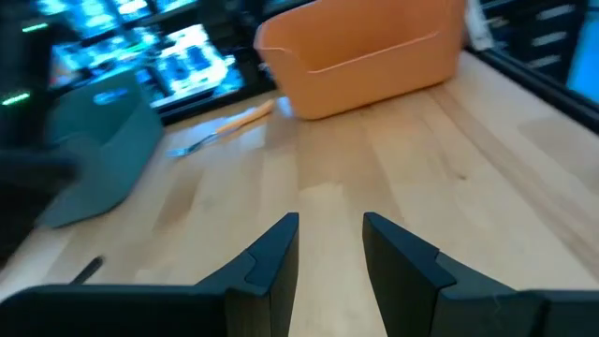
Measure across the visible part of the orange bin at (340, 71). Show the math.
True size ≈ 24.1 cm
Opposite edges: (272, 73), (463, 15)
Size in the image = √((463 − 272)² + (73 − 15)²) = 200 px
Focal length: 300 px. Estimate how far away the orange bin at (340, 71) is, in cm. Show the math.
Depth = focal length × true size / size in the image = 300 × 24.1 / 200 = 36.1 cm
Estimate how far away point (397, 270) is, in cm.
7.6
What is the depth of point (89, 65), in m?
1.886
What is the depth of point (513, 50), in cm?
55.1
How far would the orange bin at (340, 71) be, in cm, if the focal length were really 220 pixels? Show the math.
Depth = focal length × true size / size in the image = 220 × 24.1 / 200 = 26.5 cm
